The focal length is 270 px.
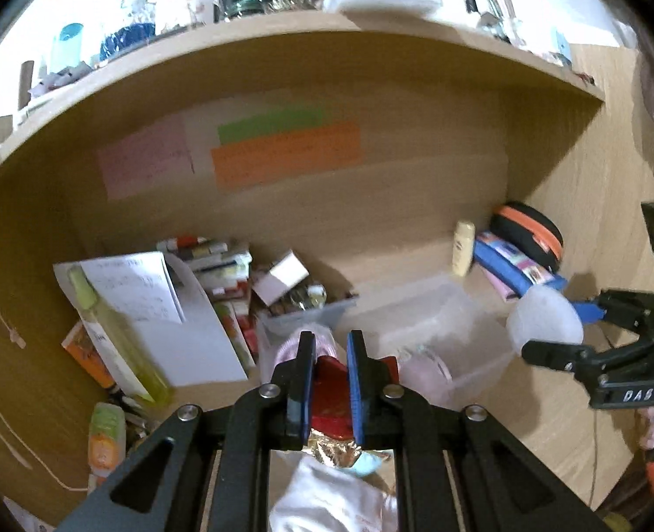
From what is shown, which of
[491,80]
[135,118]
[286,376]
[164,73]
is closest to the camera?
[286,376]

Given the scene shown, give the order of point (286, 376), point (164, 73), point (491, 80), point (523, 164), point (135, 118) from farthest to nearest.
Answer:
point (523, 164), point (491, 80), point (135, 118), point (164, 73), point (286, 376)

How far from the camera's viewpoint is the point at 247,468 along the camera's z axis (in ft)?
0.15

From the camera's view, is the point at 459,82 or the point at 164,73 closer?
the point at 164,73

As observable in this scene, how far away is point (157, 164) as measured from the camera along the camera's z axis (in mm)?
301

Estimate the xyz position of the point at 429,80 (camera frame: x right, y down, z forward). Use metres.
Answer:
(0.157, -0.290, 0.326)

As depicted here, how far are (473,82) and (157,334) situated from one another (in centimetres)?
59.9

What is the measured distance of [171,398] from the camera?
29.8cm

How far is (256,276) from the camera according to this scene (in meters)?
0.36

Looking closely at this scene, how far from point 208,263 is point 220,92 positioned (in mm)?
220

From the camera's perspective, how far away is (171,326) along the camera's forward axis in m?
0.27

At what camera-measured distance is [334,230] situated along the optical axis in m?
0.42

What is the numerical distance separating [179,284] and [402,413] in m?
0.25

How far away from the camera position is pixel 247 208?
368 mm

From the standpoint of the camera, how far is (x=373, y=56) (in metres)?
0.24

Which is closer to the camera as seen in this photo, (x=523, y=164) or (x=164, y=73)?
(x=164, y=73)

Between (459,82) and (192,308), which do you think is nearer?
(192,308)

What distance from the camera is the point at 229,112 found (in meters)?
0.30

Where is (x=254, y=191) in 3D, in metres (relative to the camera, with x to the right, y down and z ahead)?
(-0.102, -0.105, 0.359)

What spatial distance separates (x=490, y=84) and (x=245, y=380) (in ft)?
1.99

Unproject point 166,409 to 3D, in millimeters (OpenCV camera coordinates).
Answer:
(-221, 194, 282)

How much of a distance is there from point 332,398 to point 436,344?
0.29 metres

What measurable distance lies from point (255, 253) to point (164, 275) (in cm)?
21.1
